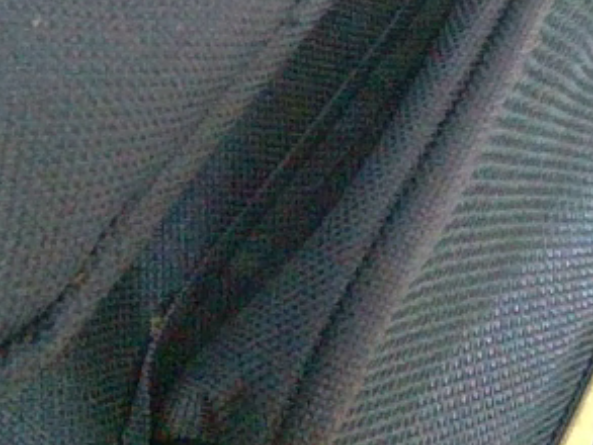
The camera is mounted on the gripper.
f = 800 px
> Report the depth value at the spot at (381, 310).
8.0 cm
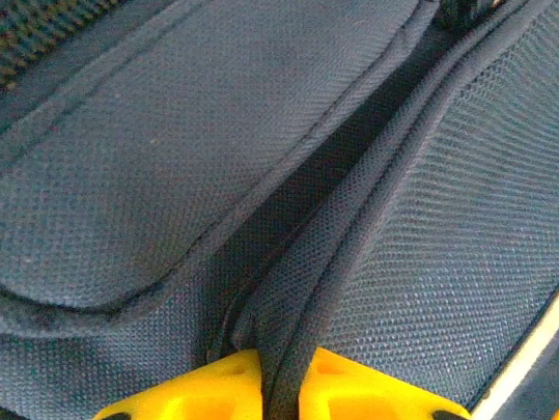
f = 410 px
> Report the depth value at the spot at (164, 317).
8.7 cm
